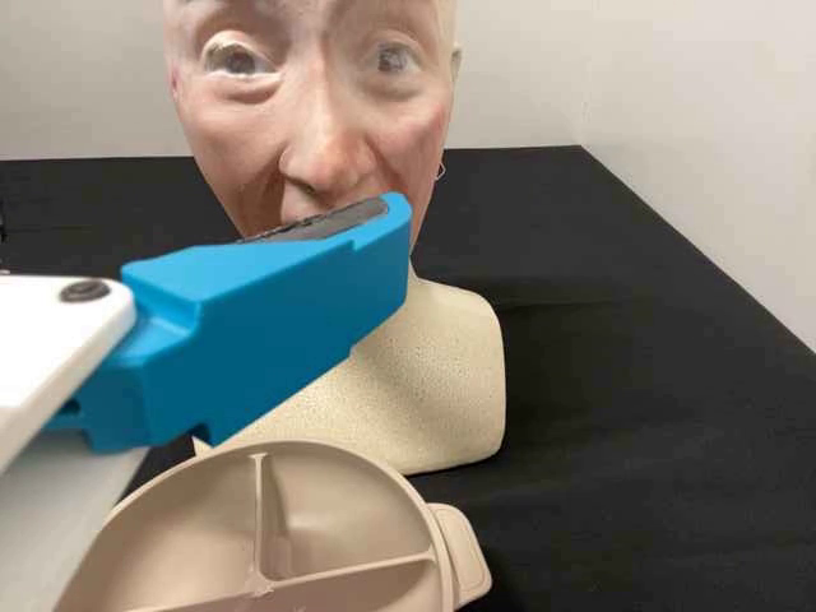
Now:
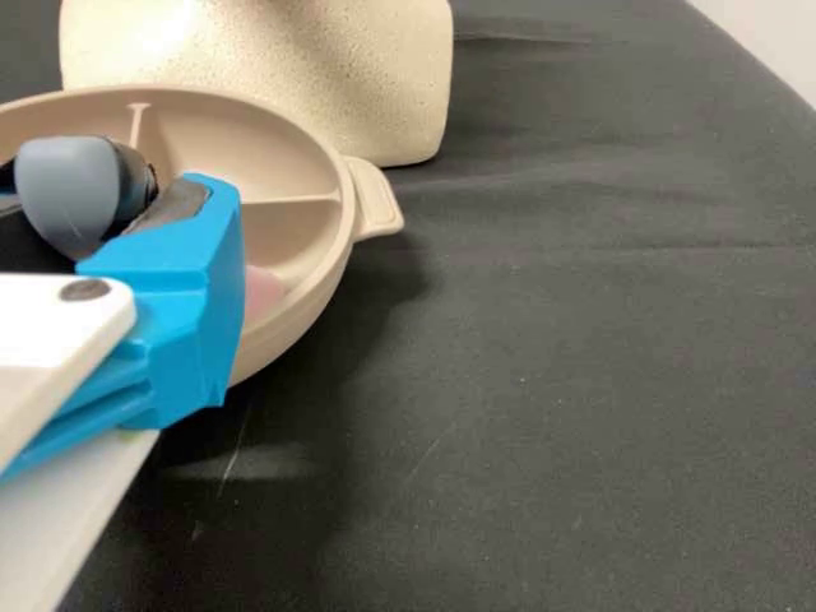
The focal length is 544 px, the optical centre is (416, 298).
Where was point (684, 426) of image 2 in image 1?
out of view
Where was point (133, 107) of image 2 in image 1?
[254, 458]
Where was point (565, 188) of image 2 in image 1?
[623, 483]
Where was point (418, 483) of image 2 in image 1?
out of view
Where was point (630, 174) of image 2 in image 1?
[680, 461]
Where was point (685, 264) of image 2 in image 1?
[751, 577]
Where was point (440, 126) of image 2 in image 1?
[501, 428]
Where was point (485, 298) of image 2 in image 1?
out of view
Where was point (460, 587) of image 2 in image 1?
out of view
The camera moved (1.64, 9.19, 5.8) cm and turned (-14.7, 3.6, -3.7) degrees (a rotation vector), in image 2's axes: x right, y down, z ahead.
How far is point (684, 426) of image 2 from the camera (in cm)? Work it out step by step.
Match in image 1: out of view, so can't triangulate
Depth by eye ≈ 20.3 cm
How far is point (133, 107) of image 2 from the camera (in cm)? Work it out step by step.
Match in image 1: (254, 458)
Lens distortion: small
Corrected for the turn = (254, 458) rotated by (14.7, -3.6, 3.7) degrees = (218, 304)
Parallax in y = 304 − 107 = 197 px
Pixels from centre = 304 − 298 = 6 px
Depth = (focal length × move down − pixels from centre × move ahead) / parallax = (544 × 9.19 − 6 × 5.8) / 197 = (4999.36 − 34.8) / 197 = 4964.56 / 197 = 25.2 cm
